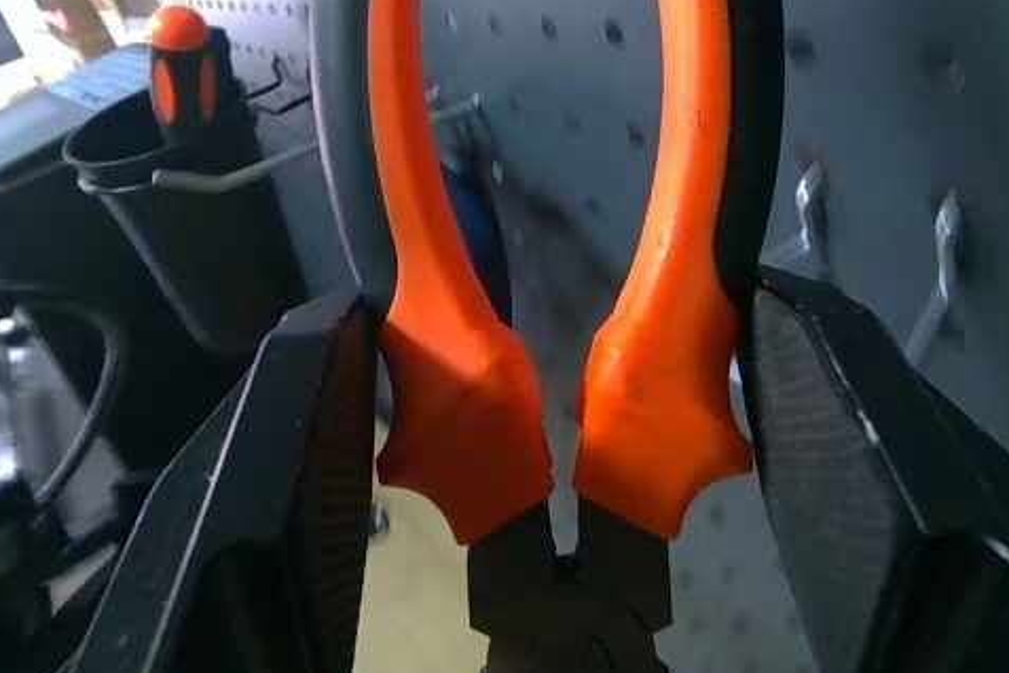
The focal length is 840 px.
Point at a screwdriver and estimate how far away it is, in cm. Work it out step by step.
Pixel: (191, 81)
Edges: (174, 5), (203, 127)
Size in pixels = √((203 - 174)² + (127 - 5)²) = 125 px
Real size ≈ 4.9 cm
Depth = focal length × real size / size in pixels = 840 × 4.9 / 125 = 32.9 cm
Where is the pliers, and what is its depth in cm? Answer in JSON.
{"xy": [572, 621], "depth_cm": 9.0}
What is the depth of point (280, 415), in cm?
7.4
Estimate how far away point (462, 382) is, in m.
0.090
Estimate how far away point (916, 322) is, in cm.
15.2
